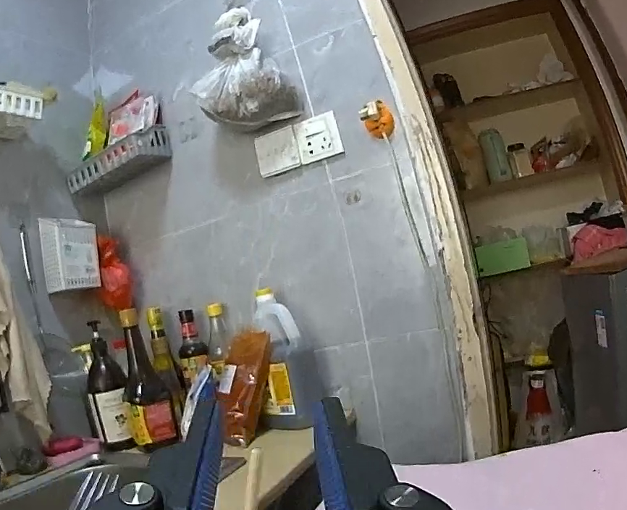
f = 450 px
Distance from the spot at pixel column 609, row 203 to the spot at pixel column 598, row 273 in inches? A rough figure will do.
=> 38
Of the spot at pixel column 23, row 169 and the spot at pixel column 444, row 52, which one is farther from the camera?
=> spot at pixel column 444, row 52
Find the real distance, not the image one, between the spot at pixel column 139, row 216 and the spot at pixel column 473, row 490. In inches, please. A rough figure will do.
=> 36
